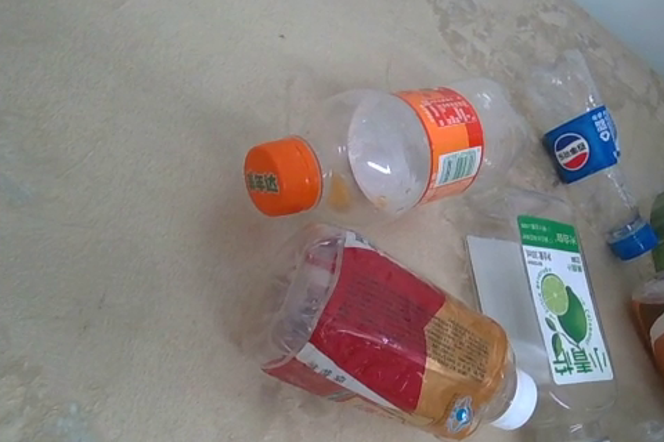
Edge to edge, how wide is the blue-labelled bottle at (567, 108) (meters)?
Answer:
0.045 meters
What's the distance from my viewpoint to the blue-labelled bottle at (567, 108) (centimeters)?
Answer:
38.8 centimeters
